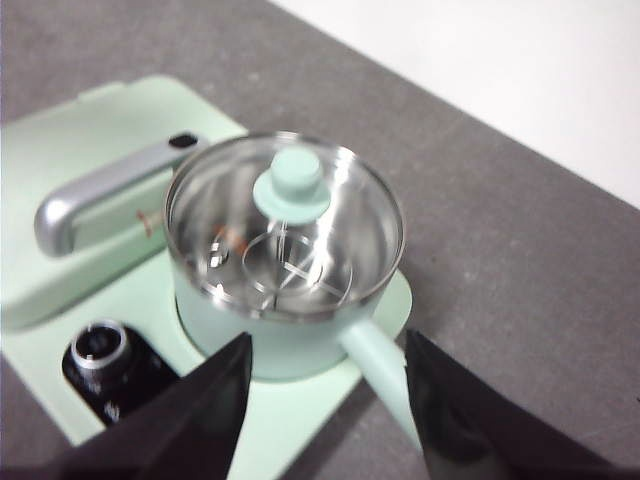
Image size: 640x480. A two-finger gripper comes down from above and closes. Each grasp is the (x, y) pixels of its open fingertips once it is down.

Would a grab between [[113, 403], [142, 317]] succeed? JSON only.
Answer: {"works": false, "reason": "slips"}

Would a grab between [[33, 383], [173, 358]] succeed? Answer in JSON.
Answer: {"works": false, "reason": "blocked"}

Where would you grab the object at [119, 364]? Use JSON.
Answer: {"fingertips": [[97, 407], [110, 309]]}

